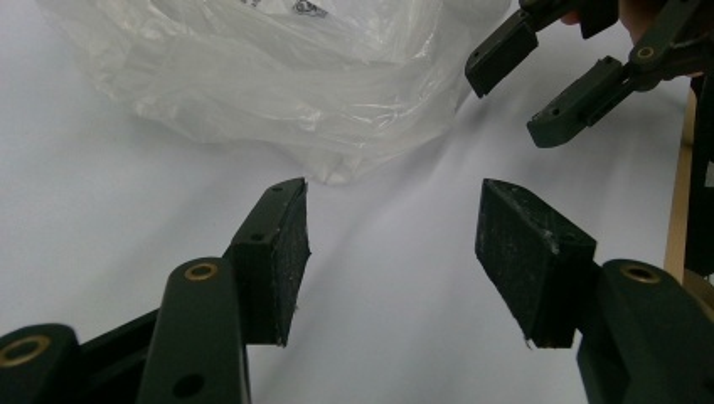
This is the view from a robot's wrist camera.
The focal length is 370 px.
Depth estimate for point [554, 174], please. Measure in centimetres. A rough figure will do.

22 centimetres

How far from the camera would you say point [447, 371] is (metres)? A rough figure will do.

0.15 metres

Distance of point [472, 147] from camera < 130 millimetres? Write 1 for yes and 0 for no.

0

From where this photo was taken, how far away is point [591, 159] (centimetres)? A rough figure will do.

23 centimetres

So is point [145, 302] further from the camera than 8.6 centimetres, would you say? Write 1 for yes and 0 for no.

1

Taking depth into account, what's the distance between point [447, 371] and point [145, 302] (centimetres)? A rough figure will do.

12 centimetres

